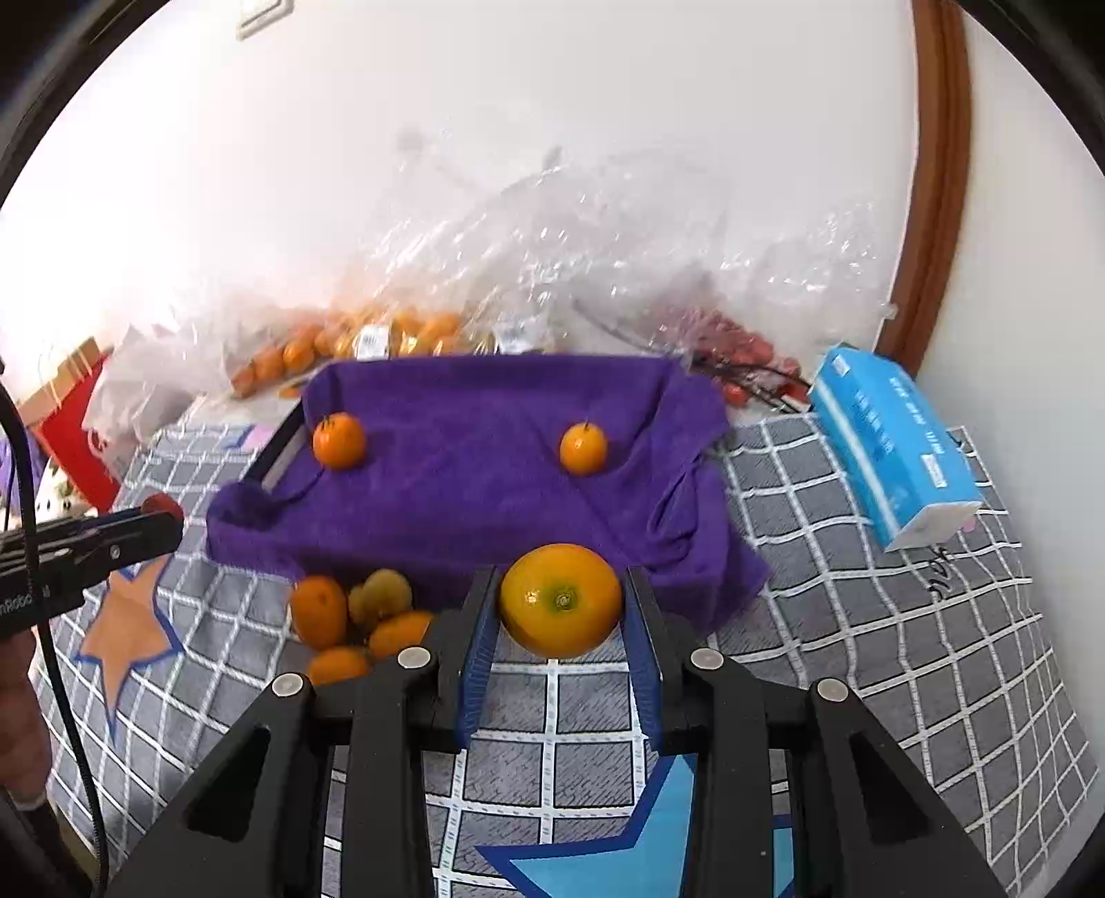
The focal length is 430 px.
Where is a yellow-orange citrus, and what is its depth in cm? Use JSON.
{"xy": [561, 612], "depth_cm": 9.7}
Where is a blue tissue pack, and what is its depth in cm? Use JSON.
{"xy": [890, 448], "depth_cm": 21.7}
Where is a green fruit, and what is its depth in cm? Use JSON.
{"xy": [360, 614], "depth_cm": 20.1}
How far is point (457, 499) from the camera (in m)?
0.28
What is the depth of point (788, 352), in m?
0.36
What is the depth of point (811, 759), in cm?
5.0
